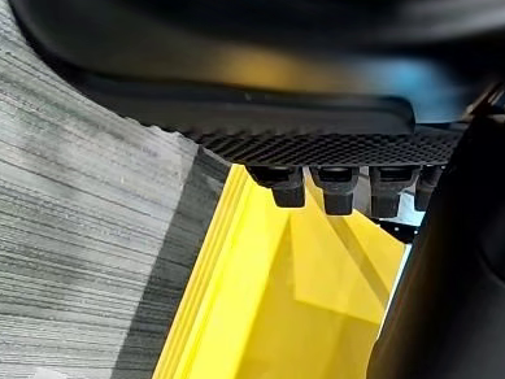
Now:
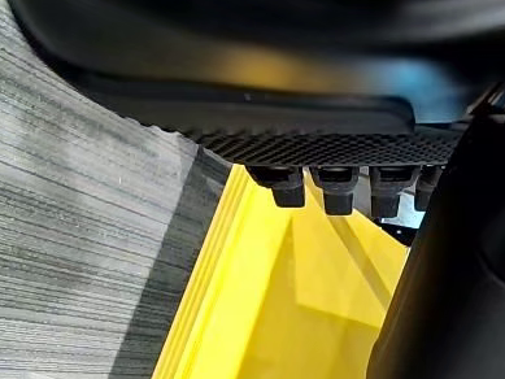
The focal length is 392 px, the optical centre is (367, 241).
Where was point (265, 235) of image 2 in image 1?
[264, 234]
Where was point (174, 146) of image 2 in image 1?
[175, 145]
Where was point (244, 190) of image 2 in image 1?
[243, 189]
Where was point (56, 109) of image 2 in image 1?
[60, 111]
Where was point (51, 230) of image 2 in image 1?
[56, 229]
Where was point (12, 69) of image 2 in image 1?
[17, 72]
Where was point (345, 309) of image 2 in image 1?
[344, 305]
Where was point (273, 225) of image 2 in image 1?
[272, 224]
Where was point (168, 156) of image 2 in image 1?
[169, 156]
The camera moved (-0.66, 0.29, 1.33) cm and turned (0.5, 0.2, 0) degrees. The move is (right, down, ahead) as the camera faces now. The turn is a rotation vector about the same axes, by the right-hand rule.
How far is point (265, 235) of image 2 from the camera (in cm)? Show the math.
In image 1: (264, 234)
Lens distortion: small
With the camera's turn undone = (264, 234) rotated by (-0.5, -0.2, 0) degrees = (263, 237)
Parallax in x = 263 - 265 = -2 px, too small to triangulate
Depth by eye: about 51.7 cm
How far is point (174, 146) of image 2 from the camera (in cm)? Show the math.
In image 1: (175, 145)
Lens distortion: small
With the camera's turn undone = (175, 145) rotated by (-0.5, -0.2, 0) degrees = (174, 148)
Parallax in y = 148 - 146 = 2 px, too small to triangulate
Depth by eye: about 58.0 cm
